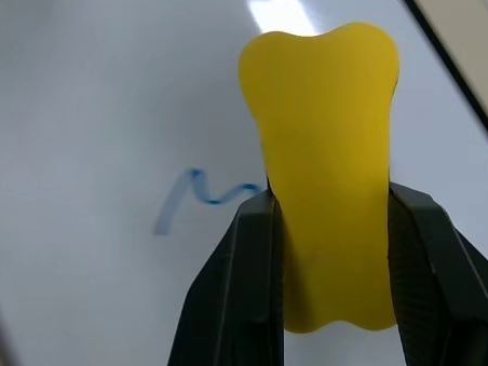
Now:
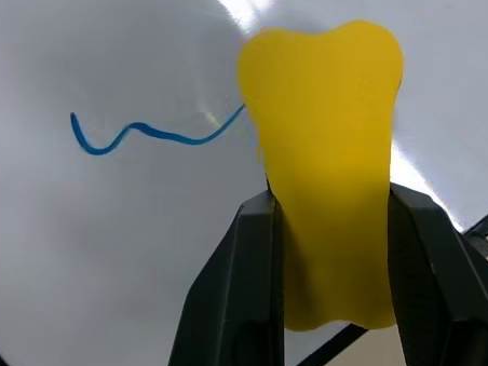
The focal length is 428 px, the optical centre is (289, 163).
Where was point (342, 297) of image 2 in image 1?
moved
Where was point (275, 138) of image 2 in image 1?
moved
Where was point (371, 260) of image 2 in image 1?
moved
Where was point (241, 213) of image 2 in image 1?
on the gripper
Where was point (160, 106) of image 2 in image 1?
out of view
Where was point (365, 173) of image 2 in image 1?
moved
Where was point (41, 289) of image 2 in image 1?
out of view
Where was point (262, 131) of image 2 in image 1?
moved
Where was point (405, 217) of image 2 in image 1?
on the gripper
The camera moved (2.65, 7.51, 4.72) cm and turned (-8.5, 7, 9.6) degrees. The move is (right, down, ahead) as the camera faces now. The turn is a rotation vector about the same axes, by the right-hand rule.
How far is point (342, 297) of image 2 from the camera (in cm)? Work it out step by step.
Match in image 1: it moved, so can't triangulate
Depth ≈ 9.4 cm
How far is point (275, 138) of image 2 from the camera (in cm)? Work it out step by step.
Match in image 1: it moved, so can't triangulate
Depth ≈ 9.1 cm
